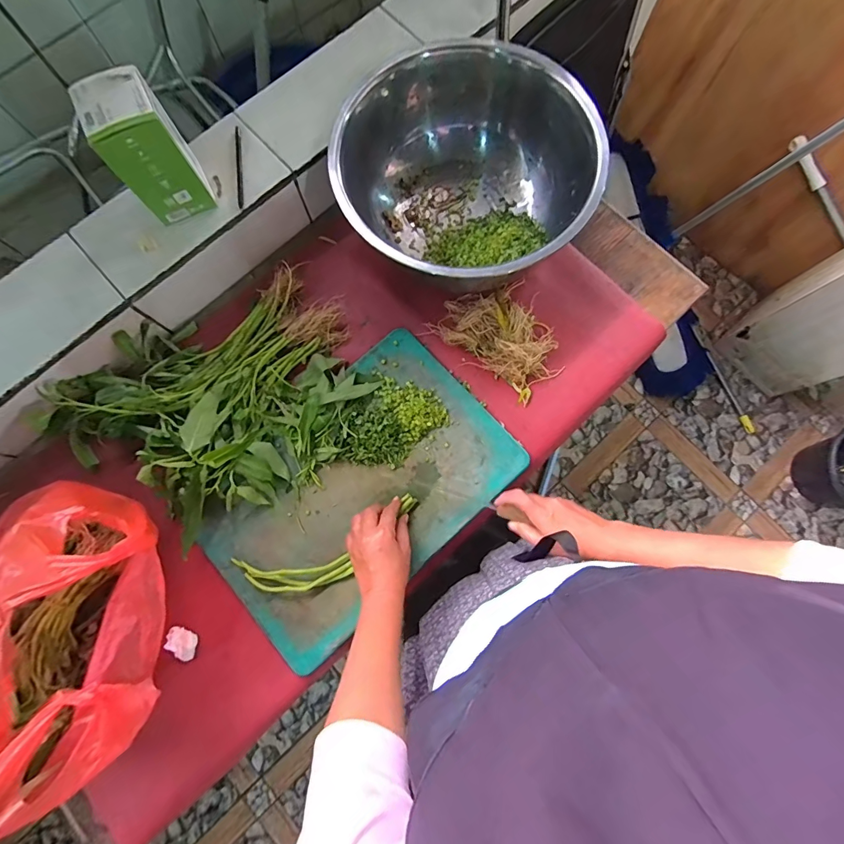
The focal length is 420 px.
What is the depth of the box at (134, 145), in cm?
53.7
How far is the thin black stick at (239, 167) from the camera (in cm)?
61.9
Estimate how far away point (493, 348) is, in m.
0.638
